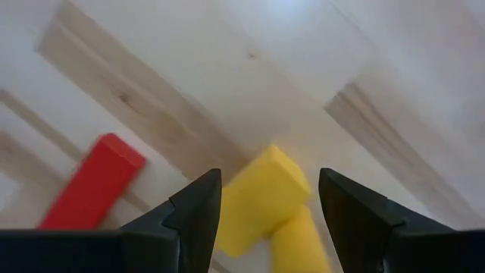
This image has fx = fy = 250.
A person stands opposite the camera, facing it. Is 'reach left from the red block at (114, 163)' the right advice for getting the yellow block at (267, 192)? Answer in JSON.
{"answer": "yes"}
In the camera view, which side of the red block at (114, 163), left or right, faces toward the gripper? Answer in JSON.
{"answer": "right"}
